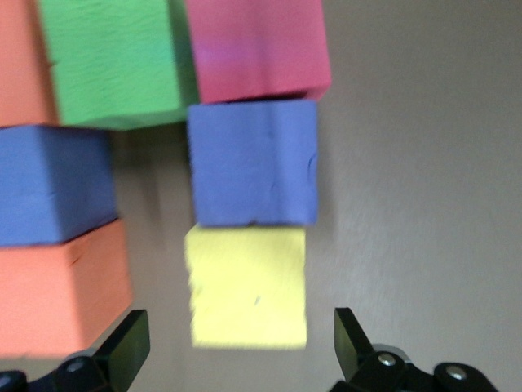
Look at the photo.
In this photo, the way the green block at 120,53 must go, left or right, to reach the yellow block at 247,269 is right.
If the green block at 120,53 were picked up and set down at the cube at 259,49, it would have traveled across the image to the right.
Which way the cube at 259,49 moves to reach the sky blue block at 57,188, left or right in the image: left.
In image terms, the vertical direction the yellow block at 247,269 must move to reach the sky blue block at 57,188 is up.
